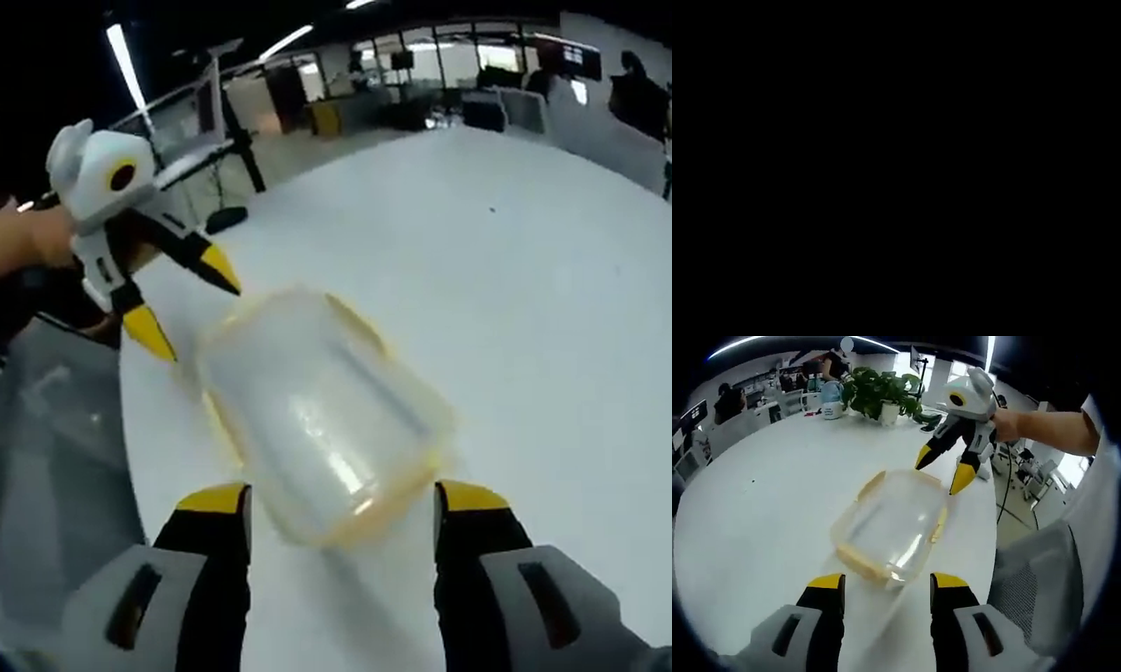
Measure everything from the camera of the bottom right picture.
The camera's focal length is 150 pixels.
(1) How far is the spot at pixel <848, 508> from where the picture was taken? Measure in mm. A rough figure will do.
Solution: 269 millimetres
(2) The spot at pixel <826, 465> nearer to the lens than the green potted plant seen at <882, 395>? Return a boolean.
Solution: True
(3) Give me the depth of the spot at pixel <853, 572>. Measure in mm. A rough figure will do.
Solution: 193 millimetres
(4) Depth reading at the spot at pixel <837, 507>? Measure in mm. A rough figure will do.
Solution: 265 millimetres
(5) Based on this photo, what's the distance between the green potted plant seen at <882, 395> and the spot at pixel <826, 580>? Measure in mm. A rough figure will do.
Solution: 627 millimetres
